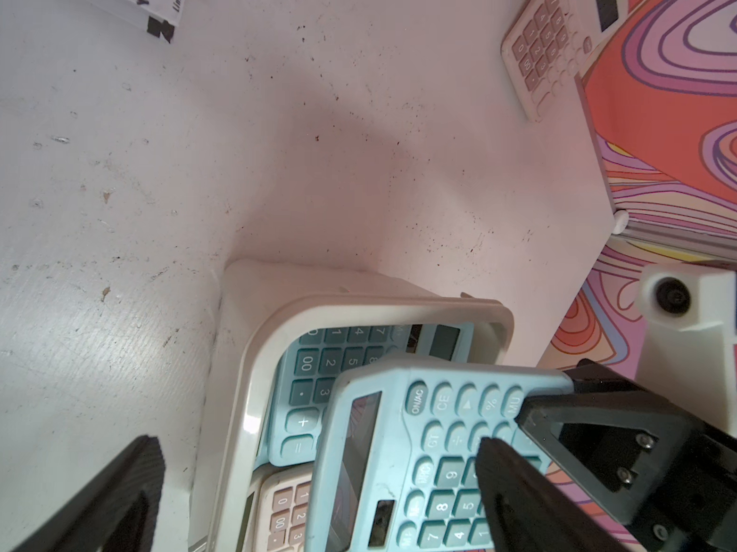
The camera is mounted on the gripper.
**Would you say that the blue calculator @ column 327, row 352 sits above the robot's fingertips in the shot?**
Yes.

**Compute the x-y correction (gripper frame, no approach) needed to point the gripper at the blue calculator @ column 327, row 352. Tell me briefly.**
Move the gripper 0.006 metres left and 0.048 metres down.

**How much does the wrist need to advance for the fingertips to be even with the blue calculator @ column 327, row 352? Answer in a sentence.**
Measured along the approach axis, the fingertips are short of the blue calculator @ column 327, row 352 by 0.105 metres.

